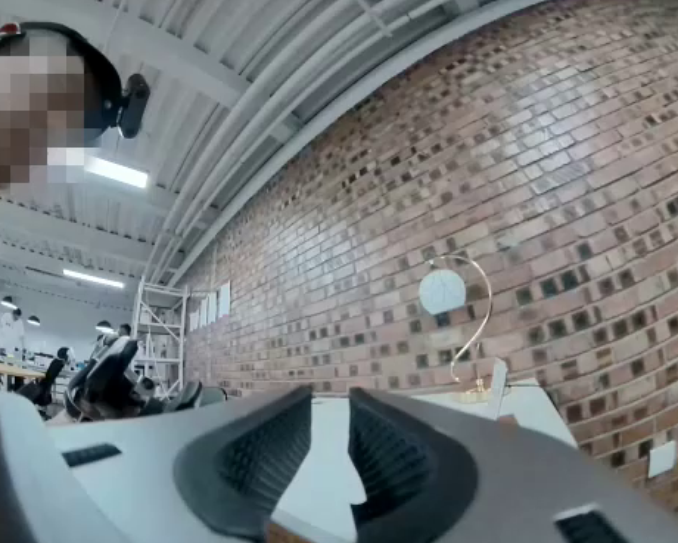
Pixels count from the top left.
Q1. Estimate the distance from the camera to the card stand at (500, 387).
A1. 0.26 m.

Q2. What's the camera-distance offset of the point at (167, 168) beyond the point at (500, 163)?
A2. 1.37 m.

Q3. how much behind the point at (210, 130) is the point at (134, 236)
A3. 1.11 m.

